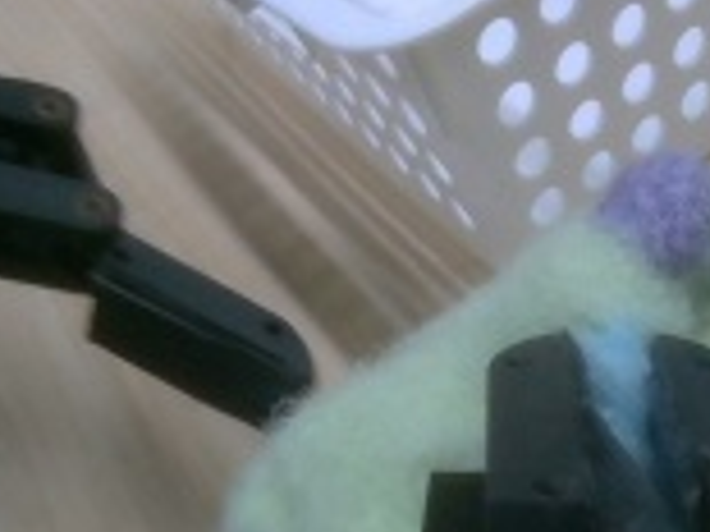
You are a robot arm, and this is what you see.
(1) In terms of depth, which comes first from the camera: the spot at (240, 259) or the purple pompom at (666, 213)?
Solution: purple pompom at (666, 213)
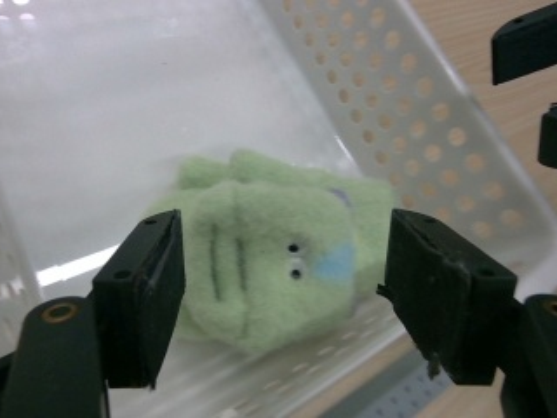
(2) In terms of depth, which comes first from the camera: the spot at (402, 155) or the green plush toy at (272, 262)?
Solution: green plush toy at (272, 262)
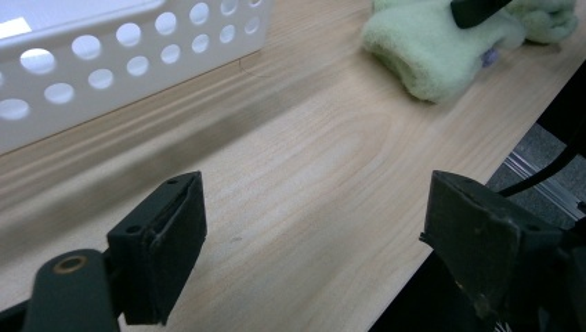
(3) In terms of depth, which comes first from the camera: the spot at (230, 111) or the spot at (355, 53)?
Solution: spot at (230, 111)
